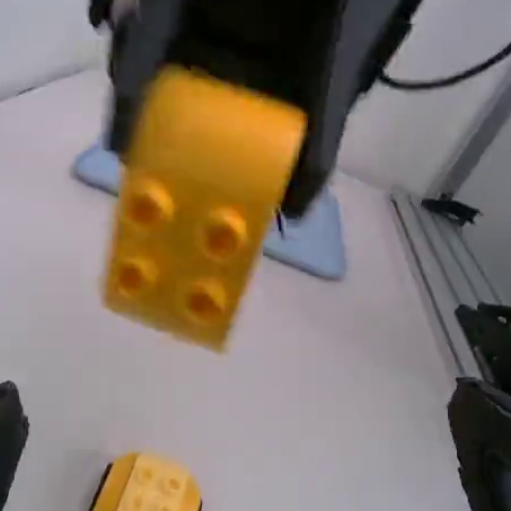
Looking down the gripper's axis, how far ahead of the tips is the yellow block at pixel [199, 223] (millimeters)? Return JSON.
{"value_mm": 9}
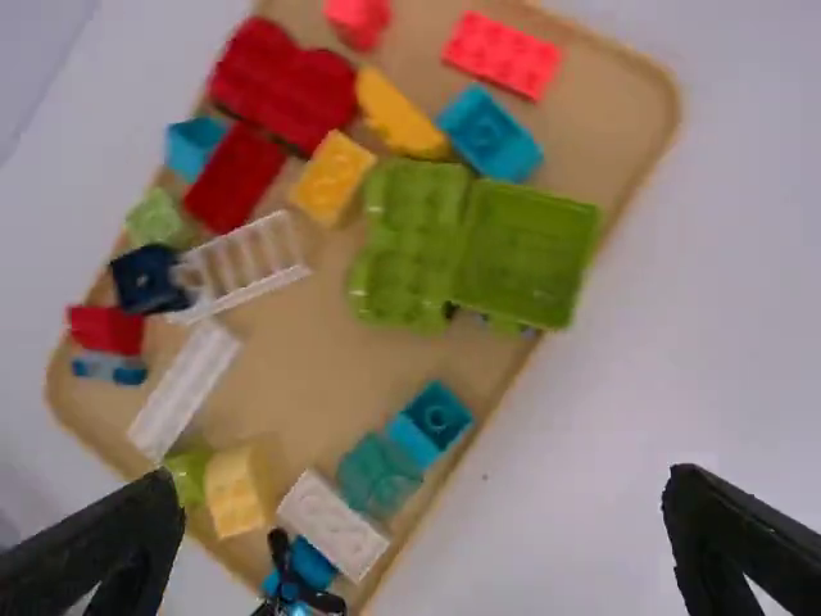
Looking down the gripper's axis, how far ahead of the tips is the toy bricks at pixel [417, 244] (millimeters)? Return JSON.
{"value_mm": 194}
